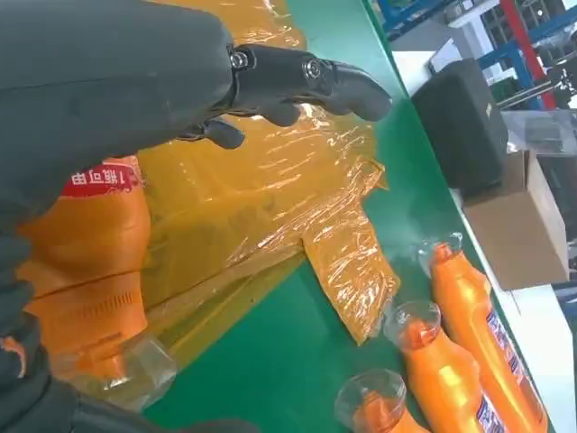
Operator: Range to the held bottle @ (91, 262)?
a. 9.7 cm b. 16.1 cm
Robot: b
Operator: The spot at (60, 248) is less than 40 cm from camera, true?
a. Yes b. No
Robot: a
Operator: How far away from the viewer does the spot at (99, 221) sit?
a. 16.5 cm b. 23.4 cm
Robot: a
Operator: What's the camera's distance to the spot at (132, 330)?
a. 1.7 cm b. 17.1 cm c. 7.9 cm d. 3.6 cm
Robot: b
